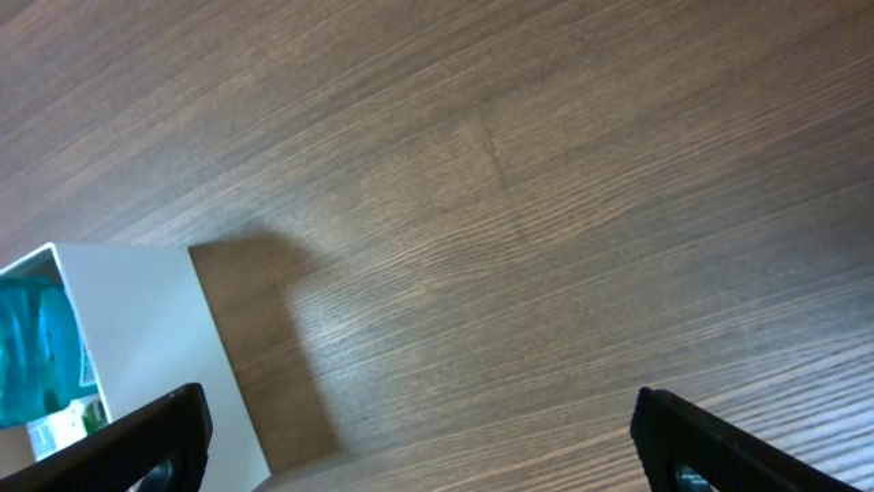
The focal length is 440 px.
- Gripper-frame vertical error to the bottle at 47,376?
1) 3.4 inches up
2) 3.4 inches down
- 2
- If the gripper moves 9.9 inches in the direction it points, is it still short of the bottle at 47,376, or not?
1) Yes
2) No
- 2
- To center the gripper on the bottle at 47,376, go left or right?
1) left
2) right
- 1
